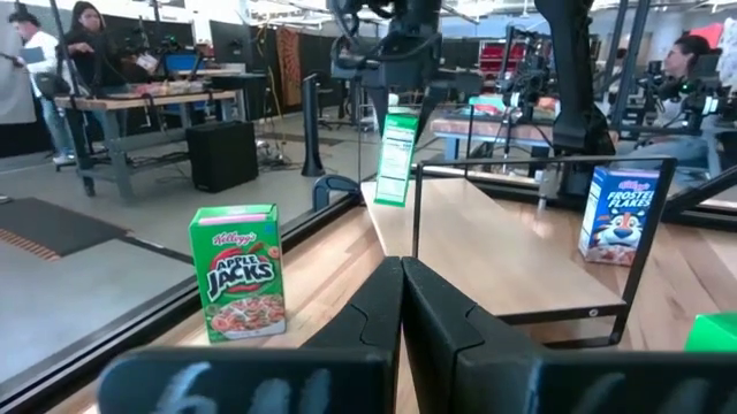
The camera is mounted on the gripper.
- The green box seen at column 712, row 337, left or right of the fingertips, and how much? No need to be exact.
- right by 168 mm
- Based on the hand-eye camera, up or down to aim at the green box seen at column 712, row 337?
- down
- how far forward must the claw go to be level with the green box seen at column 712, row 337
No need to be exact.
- ~63 mm
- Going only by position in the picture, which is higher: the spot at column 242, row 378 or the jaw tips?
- the jaw tips
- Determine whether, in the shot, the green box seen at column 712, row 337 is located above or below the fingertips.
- below
